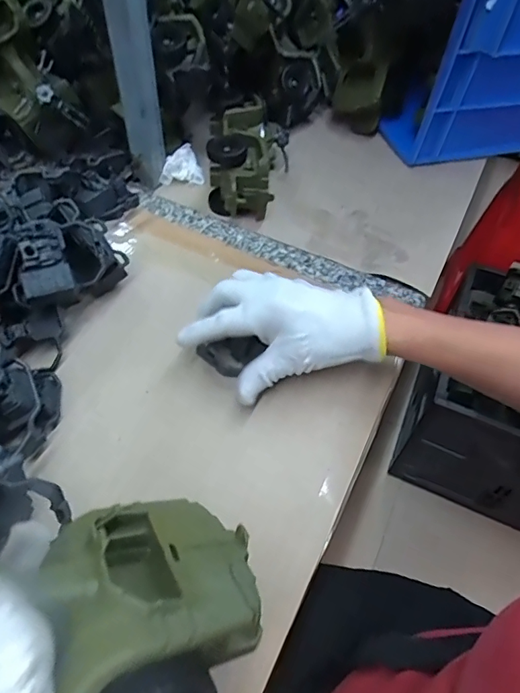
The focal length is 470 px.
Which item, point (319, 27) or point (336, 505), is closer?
point (336, 505)

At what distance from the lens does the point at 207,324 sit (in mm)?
376

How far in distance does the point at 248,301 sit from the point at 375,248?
0.23 metres

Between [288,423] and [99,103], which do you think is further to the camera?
[99,103]

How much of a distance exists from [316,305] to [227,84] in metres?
0.38

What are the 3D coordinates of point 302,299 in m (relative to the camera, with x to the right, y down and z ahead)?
(0.033, -0.036, 0.364)

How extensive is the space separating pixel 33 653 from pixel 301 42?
0.81 metres

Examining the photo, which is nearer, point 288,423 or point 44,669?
point 44,669

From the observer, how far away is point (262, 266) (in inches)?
19.69

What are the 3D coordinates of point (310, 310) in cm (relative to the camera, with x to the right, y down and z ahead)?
(3.8, -2.7, 35.8)

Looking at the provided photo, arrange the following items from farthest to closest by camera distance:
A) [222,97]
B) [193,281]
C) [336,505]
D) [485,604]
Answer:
[485,604]
[222,97]
[193,281]
[336,505]

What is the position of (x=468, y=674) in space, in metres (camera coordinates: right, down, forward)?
(0.096, 0.151, 0.218)

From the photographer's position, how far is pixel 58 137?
0.58 meters

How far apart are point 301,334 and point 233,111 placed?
0.34 meters

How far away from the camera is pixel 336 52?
2.212ft

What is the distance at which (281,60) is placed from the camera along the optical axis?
0.64m

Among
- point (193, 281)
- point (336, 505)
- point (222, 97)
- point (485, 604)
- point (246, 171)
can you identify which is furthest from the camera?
point (485, 604)

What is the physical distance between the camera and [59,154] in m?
0.59

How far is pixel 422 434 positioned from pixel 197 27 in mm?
800

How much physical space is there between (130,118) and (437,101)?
0.37m

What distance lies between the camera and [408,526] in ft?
3.59

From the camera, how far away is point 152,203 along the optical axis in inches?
22.28

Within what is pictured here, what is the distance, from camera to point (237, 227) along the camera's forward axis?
544 mm
